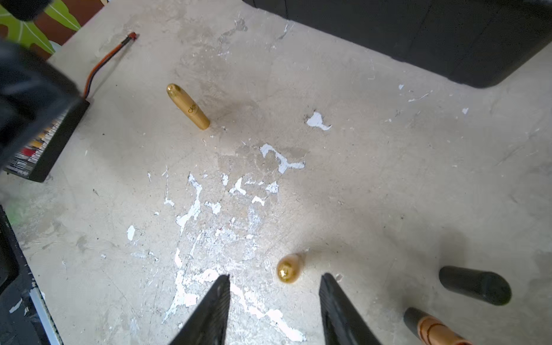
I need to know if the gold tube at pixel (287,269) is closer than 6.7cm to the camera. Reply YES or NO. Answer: NO.
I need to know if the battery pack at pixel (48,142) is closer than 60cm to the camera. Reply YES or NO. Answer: YES.
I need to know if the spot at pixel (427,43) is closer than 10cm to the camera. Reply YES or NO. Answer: NO.
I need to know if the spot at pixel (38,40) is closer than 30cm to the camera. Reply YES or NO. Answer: NO.
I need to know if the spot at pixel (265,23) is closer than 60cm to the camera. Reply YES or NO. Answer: YES.
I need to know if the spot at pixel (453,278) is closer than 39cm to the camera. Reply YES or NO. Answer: YES.
